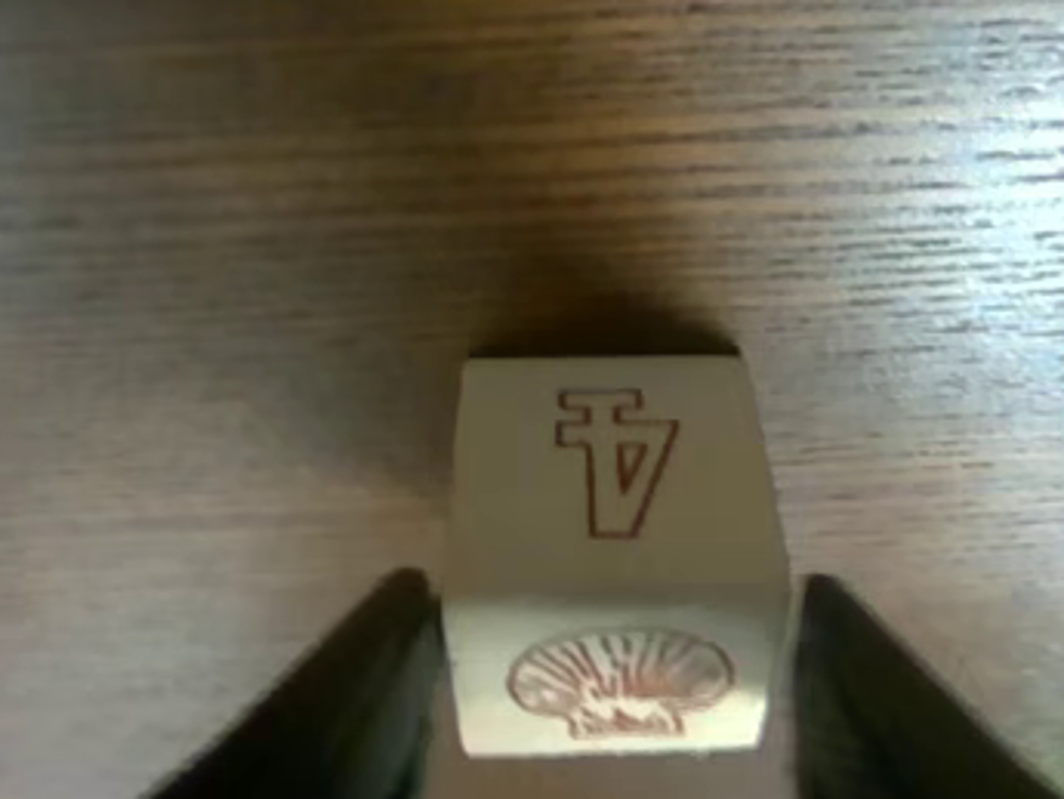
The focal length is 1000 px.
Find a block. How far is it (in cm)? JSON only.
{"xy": [621, 553], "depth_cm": 8.7}
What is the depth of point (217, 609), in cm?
13.4
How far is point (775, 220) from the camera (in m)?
0.10
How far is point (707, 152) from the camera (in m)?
0.09
